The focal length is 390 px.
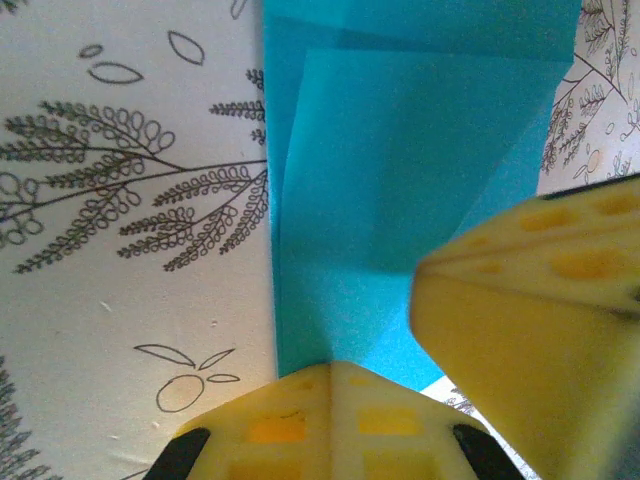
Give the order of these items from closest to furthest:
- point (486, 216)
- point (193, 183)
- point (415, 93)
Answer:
point (193, 183), point (415, 93), point (486, 216)

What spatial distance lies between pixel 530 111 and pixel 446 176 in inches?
1.49

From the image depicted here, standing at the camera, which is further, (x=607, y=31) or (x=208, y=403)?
(x=607, y=31)

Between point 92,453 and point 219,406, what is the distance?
22 millimetres

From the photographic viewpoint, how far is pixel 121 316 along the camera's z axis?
61mm

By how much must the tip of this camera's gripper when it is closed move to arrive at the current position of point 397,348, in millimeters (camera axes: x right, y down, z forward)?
(18, -5, 12)

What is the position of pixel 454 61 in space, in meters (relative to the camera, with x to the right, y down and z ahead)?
(0.029, -0.039, 0.085)

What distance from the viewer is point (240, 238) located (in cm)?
6.9

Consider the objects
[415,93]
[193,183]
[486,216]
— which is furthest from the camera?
[486,216]

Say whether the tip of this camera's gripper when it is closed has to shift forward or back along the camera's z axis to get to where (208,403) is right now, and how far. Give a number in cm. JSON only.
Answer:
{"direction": "back", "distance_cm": 1.8}

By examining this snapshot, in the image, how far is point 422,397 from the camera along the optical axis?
7.2cm

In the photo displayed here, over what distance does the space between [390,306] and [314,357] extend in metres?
0.024

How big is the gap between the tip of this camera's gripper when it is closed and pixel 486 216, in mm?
64

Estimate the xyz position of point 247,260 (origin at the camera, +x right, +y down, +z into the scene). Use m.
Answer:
(-0.014, 0.004, 0.071)

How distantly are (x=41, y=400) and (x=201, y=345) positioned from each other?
0.96 inches

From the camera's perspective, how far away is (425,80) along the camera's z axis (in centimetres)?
8.2

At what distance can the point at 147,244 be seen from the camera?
0.060 m

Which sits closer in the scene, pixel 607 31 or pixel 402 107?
pixel 402 107

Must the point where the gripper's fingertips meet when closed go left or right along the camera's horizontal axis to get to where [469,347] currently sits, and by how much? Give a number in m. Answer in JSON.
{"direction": "right", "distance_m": 0.023}

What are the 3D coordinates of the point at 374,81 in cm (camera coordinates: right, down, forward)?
(1.0, -3.1, 7.4)

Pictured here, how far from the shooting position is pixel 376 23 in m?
0.070

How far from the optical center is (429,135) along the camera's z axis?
0.288 feet

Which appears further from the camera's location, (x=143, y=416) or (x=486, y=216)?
(x=486, y=216)

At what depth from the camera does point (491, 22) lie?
0.087 meters

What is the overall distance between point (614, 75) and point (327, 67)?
4.92 inches

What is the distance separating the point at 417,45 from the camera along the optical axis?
0.254 ft

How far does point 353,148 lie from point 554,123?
0.082 meters
